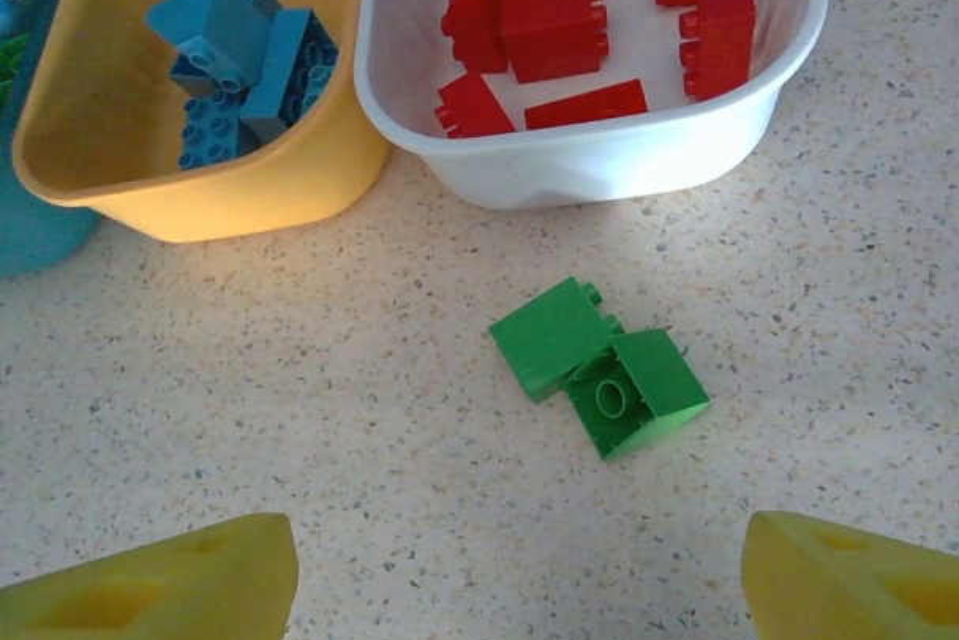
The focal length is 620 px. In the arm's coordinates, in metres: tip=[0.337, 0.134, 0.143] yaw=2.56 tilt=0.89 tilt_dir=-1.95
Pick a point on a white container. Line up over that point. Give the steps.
White container: at (686, 143)
Going straight down, the gripper lands at: (608, 563)
Gap right in the image ~ 0.039 m
Gap up in the image ~ 0.128 m
Image right, in the arm's axes = (cos(yaw), sin(yaw)) = (cos(2.56), sin(2.56)) = (-0.836, 0.549)
Image up, in the arm's axes = (-sin(yaw), cos(yaw)) = (-0.549, -0.836)
Move = gap right * image right + gap up * image up = 0.039 * (-0.836, 0.549) + 0.128 * (-0.549, -0.836) = (-0.103, -0.086) m
New position = tip + move = (0.337, 0.134) + (-0.103, -0.086) = (0.234, 0.048) m
Distance to move = sqrt((-0.103)**2 + (-0.086)**2) = 0.134 m
Lined up before moving (within 0.02 m)? 0.134 >= 0.02, so no
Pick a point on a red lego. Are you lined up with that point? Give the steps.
Red lego: at (623, 98)
Going straight down, the gripper lands at: (608, 563)
Gap right in the image ~ 0.021 m
Gap up in the image ~ 0.168 m
Image right, in the arm's axes = (cos(yaw), sin(yaw)) = (cos(2.56), sin(2.56)) = (-0.836, 0.549)
Image up, in the arm's axes = (-sin(yaw), cos(yaw)) = (-0.549, -0.836)
Move = gap right * image right + gap up * image up = 0.021 * (-0.836, 0.549) + 0.168 * (-0.549, -0.836) = (-0.110, -0.129) m
New position = tip + move = (0.337, 0.134) + (-0.110, -0.129) = (0.227, 0.005) m
Distance to move = sqrt((-0.110)**2 + (-0.129)**2) = 0.170 m
Lined up (within 0.02 m)? 0.170 >= 0.02, so no
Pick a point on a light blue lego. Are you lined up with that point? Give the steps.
Light blue lego: at (209, 22)
Going straight down, the gripper lands at: (608, 563)
Gap right in the image ~ -0.147 m
Gap up in the image ~ 0.215 m
Image right, in the arm's axes = (cos(yaw), sin(yaw)) = (cos(2.56), sin(2.56)) = (-0.836, 0.549)
Image up, in the arm's axes = (-sin(yaw), cos(yaw)) = (-0.549, -0.836)
Move = gap right * image right + gap up * image up = -0.147 * (-0.836, 0.549) + 0.215 * (-0.549, -0.836) = (0.005, -0.260) m
New position = tip + move = (0.337, 0.134) + (0.005, -0.260) = (0.342, -0.126) m
Distance to move = sqrt(0.005**2 + (-0.260)**2) = 0.260 m
Lined up (within 0.02 m)? 0.260 >= 0.02, so no
